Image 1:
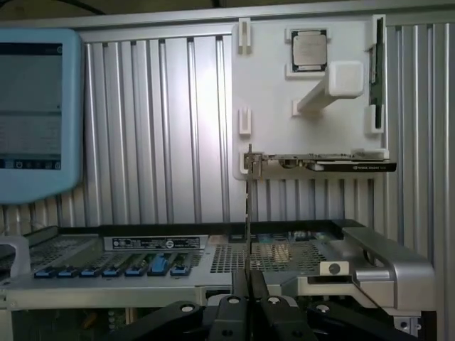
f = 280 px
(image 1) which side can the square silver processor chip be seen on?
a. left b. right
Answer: b.
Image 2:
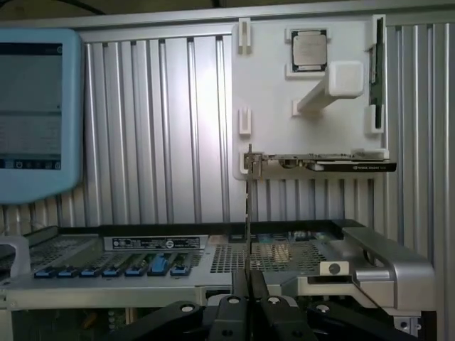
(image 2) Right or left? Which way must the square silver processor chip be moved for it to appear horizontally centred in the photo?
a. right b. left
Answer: b.
